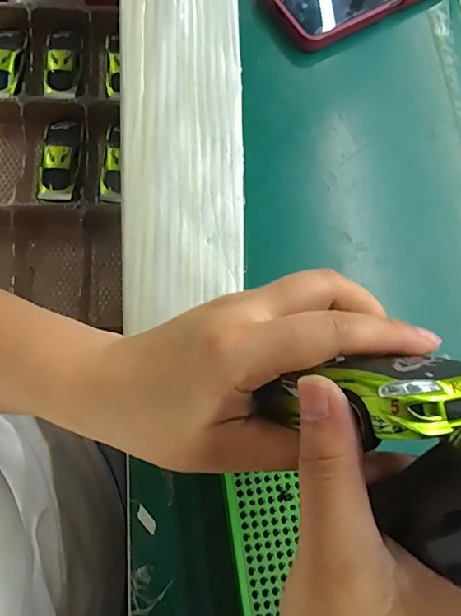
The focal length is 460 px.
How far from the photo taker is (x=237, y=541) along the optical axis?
0.905 feet

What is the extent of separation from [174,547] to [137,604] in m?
0.04

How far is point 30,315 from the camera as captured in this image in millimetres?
245

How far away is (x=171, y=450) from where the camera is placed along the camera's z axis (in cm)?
18.8

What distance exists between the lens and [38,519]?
326 millimetres

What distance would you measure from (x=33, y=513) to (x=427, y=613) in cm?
27.8

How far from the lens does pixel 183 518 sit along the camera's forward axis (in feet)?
0.95

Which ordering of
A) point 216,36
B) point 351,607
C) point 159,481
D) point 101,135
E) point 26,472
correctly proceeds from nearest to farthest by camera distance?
point 351,607 < point 159,481 < point 26,472 < point 216,36 < point 101,135

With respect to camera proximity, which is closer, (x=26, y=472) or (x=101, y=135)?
(x=26, y=472)

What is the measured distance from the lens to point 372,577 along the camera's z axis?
0.14 m

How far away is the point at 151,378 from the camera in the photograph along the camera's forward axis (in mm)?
182

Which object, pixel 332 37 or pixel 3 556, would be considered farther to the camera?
pixel 332 37

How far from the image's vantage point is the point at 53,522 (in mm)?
334

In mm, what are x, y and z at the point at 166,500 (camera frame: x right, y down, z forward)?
(-41, 121, 292)

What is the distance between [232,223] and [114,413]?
0.19 metres

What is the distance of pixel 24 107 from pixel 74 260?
20.4cm

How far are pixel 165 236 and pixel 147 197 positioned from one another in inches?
1.36

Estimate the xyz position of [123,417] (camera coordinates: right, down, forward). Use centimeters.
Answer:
(-4.6, 4.6, 19.4)

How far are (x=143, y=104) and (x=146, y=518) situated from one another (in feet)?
0.99

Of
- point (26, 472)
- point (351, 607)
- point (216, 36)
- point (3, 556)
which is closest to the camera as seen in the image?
point (351, 607)

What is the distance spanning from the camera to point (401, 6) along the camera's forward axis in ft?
1.31

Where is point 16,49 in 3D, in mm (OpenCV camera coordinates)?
(-287, -345, 592)

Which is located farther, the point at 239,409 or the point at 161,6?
the point at 161,6
